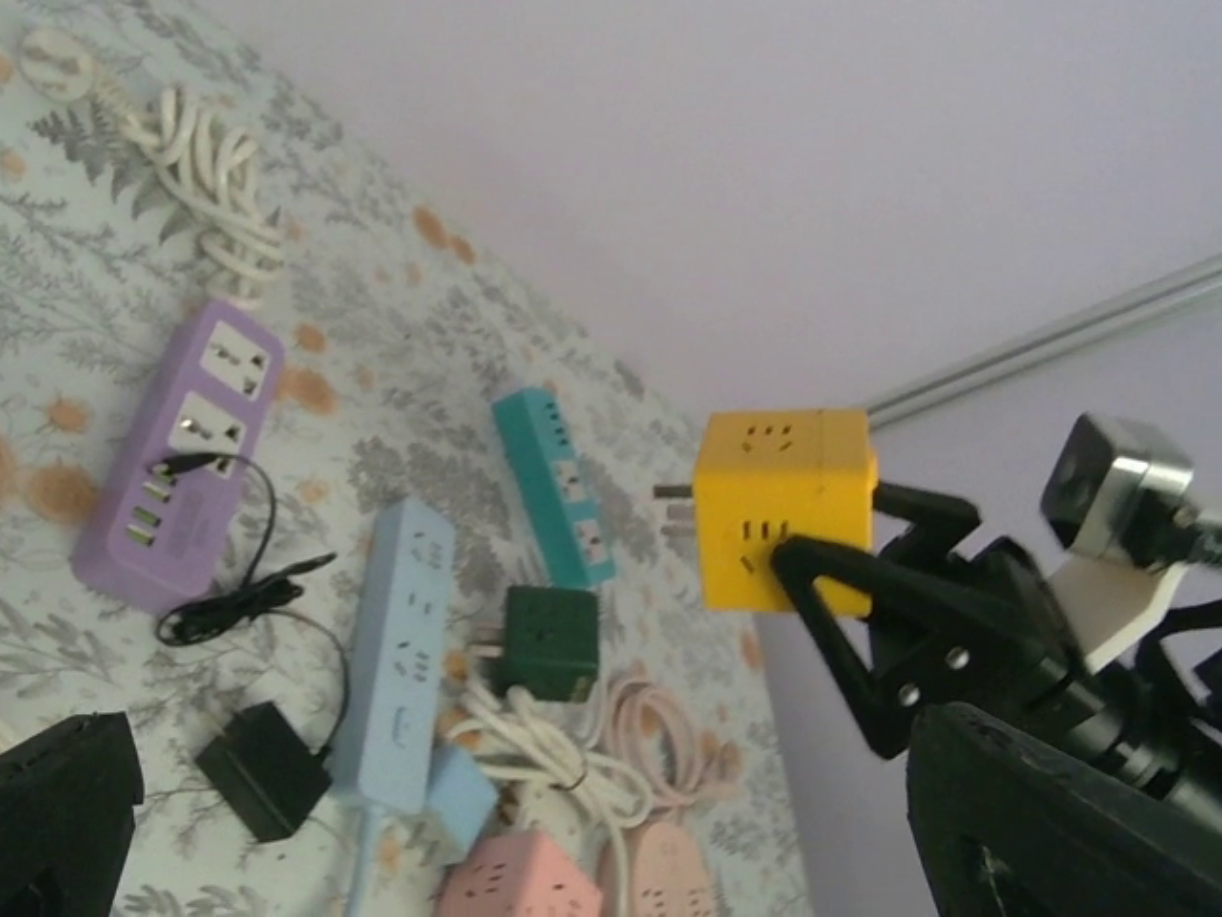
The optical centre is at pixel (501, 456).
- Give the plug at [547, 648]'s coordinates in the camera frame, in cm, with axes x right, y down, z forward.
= 2.7, 11.3, 48.8
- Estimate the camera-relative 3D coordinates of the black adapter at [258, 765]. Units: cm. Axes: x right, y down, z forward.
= -10.3, 13.1, 34.9
